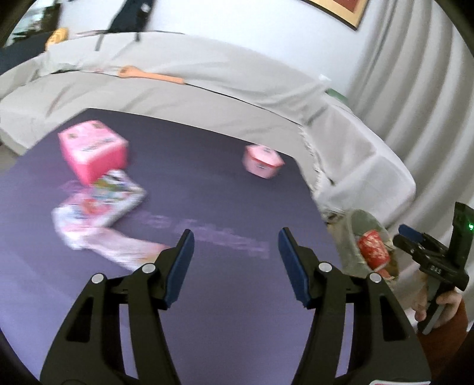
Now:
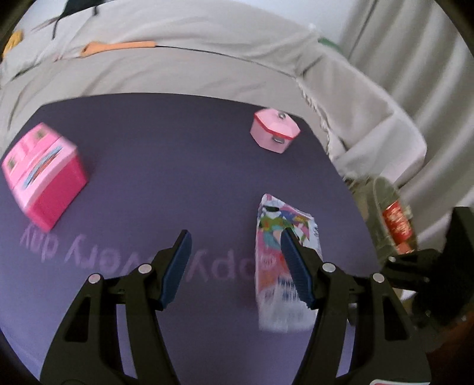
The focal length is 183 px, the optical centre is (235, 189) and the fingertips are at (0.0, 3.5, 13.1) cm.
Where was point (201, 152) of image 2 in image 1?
[203, 168]
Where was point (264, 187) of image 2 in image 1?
[250, 203]
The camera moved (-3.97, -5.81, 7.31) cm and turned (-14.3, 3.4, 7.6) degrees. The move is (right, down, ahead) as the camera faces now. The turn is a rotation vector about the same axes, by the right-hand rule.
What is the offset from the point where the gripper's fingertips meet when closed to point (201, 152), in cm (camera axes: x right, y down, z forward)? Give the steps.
Match in image 1: (203, 168)
Lens distortion: small
Corrected for the turn = (203, 168) rotated by (14.3, -3.4, -7.6) degrees = (183, 124)
Disparity in y = 124 - 152 = -28 px
Pixels from centre = 124 - 189 = -65 px
Depth = (focal length * move down - pixels from centre * move ahead) / disparity = (183 * (-5.81) - (-65) * 7.31) / (-28) = (-1063.23 - (-475.15)) / (-28) = -588.08 / (-28) = 21.0 cm
Right of the camera = (x - centre x) * depth / focal length = (201 - 235) * 21.0 / 183 = -3.9 cm
Down from the camera = (y - centre y) * depth / focal length = (152 - 189) * 21.0 / 183 = -4.2 cm
Offset = (right, down, depth) - fingertips = (-3.9, -4.2, 21.0) - (0.0, 3.5, 13.1) = (-3.9, -7.7, 7.9) cm
If I closed now, would that point be between the fingertips? no
